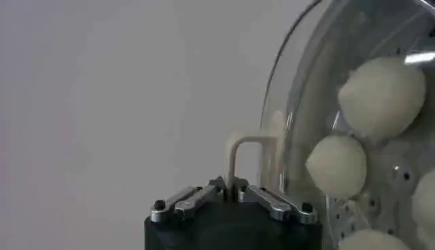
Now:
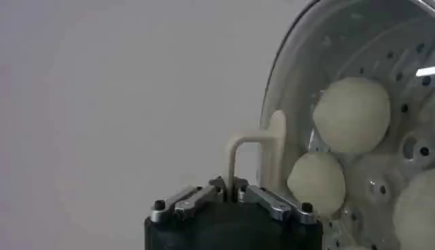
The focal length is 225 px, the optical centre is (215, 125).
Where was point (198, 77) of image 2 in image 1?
[224, 60]
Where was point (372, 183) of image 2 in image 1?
[395, 168]
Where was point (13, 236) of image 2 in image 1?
[54, 197]
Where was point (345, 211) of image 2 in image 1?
[364, 195]
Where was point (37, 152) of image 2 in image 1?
[74, 124]
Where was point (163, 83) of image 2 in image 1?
[190, 65]
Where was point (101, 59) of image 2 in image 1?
[133, 39]
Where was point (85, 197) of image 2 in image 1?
[114, 168]
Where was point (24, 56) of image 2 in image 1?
[65, 35]
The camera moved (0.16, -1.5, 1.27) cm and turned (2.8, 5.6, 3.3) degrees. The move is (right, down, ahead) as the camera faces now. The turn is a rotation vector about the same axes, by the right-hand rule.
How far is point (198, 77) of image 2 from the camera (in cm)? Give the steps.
Match in image 1: (224, 60)
Lens distortion: small
Without the rotation = (224, 60) rotated by (-2.8, -5.6, -3.3) degrees = (199, 72)
Parallax in y = 72 − 77 = -5 px, too small to triangulate
Depth by eye ≈ 50.9 cm
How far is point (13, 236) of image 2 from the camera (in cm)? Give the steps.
Match in image 1: (54, 197)
Lens distortion: small
Without the rotation = (54, 197) rotated by (-2.8, -5.6, -3.3) degrees = (20, 227)
Parallax in y = 227 − 236 = -9 px, too small to triangulate
Depth by eye ≈ 53.4 cm
